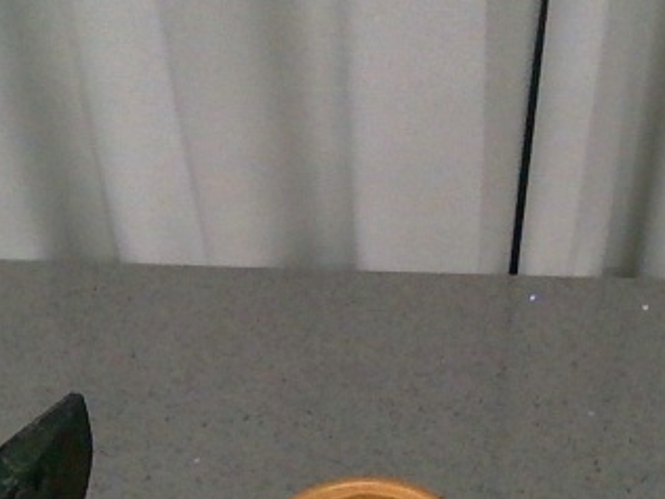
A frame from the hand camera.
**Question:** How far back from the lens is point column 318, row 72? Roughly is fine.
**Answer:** 0.62 m

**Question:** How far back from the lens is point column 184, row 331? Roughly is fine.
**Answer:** 0.60 m

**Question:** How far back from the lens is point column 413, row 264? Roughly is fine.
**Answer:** 0.66 m

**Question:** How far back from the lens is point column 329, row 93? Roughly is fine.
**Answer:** 0.63 m

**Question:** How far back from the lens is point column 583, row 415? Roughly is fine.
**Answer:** 0.51 m

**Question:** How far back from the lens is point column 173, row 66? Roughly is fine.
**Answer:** 0.58 m

